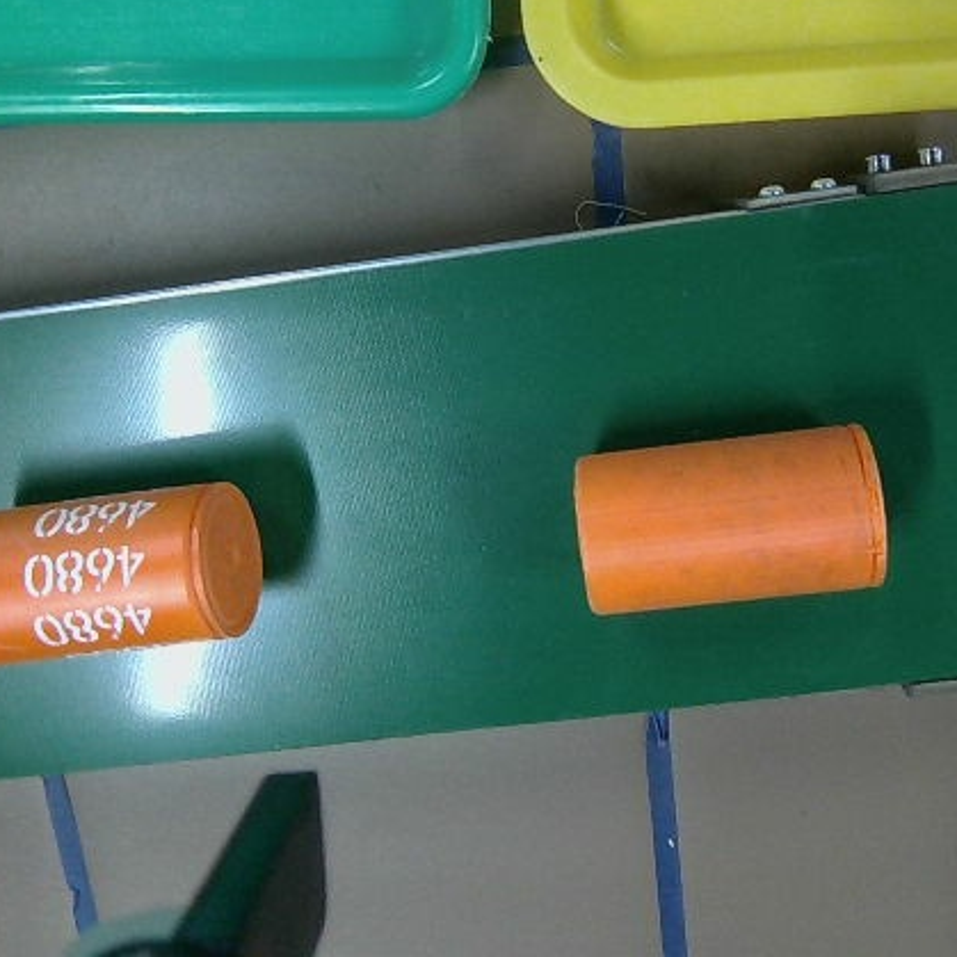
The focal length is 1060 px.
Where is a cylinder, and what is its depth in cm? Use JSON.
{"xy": [131, 569], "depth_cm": 29.6}
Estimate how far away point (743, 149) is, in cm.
36.4
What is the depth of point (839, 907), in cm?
42.7
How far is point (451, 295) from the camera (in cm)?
31.0
